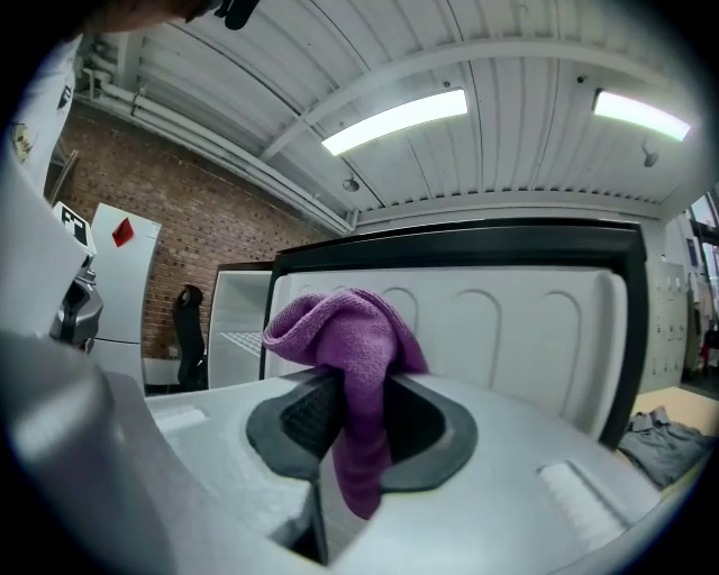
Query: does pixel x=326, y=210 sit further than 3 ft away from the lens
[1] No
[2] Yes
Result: [2]
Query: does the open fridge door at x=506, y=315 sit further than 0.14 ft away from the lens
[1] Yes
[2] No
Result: [1]
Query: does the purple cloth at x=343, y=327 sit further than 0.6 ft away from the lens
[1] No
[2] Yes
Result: [1]
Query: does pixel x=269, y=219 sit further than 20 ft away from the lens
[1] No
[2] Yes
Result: [1]
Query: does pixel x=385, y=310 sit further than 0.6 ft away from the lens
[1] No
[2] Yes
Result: [1]
